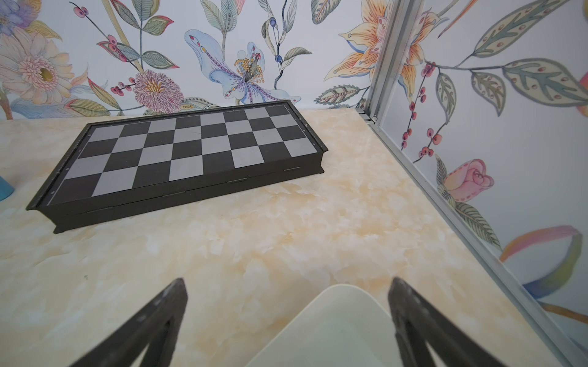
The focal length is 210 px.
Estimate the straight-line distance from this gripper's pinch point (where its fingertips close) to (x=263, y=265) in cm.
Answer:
11.1

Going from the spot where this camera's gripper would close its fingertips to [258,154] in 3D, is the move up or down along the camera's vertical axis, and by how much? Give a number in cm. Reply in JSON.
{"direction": "up", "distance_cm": 7.9}

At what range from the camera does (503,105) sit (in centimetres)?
25.1

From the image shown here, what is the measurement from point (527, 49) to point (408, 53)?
19.2 cm

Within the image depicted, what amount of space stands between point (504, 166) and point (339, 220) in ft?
0.71

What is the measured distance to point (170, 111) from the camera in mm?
448

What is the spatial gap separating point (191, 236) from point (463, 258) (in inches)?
11.24

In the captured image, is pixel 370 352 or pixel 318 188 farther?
pixel 318 188

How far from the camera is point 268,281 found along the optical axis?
189 mm

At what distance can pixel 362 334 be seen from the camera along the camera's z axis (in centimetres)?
15.8

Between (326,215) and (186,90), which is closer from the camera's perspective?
(326,215)

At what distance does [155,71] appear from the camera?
394 mm

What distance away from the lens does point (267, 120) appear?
0.33m

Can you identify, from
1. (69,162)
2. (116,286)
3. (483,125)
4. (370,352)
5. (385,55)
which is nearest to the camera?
(370,352)

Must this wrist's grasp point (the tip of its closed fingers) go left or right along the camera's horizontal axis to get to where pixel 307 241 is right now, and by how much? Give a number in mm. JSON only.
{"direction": "right", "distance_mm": 21}

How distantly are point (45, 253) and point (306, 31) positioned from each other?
46.1 centimetres

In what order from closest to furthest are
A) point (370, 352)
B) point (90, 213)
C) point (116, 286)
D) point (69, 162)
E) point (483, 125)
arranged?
point (370, 352)
point (116, 286)
point (90, 213)
point (69, 162)
point (483, 125)

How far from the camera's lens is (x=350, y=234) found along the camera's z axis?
0.23m

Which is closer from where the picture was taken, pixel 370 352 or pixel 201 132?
pixel 370 352

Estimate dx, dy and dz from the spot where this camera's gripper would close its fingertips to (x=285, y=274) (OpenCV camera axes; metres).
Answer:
(-0.003, 0.035, 0.099)

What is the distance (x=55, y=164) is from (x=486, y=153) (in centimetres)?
59.9

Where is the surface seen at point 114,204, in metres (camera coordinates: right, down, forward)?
(-0.185, 0.027, 0.219)

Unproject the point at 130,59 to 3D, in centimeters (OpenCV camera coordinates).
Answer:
(-28.8, -20.2, 37.7)

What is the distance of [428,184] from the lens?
0.36 meters

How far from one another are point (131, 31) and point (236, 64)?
0.18 metres

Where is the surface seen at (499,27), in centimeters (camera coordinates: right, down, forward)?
(25.8, -17.0, 24.9)

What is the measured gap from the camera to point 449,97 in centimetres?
31.7
